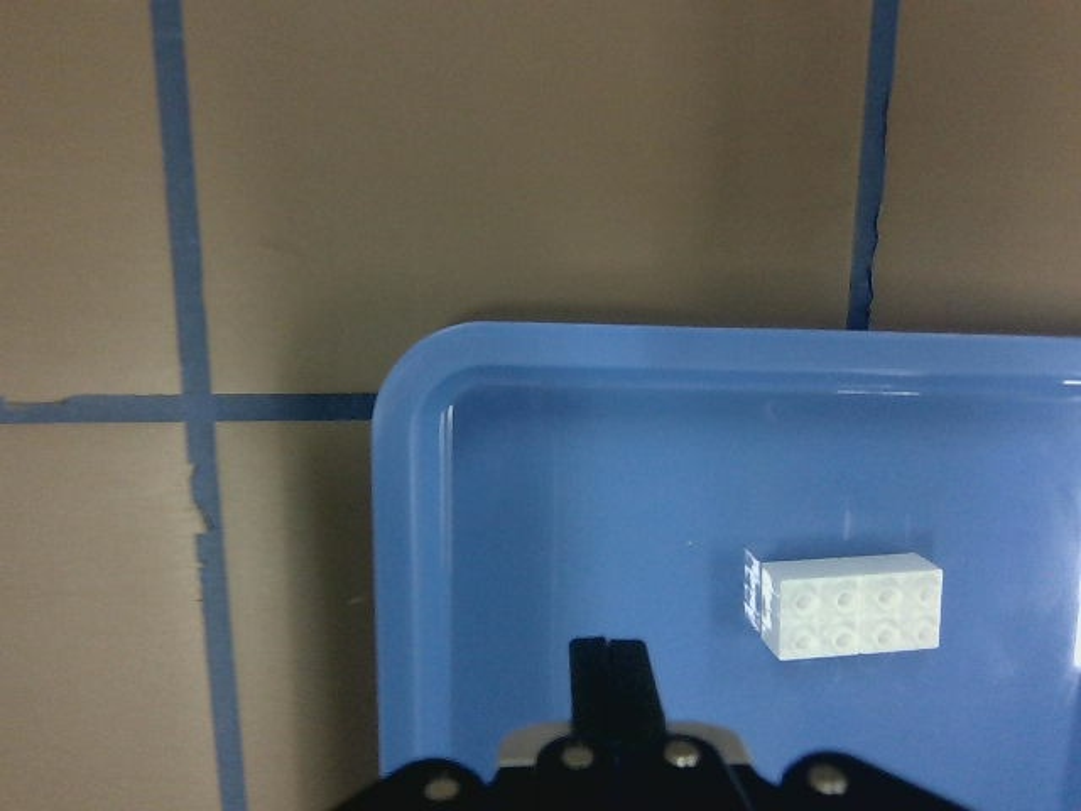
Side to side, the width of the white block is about 0.036 meters.
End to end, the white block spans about 0.067 meters.
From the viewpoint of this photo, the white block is 0.292 meters away.
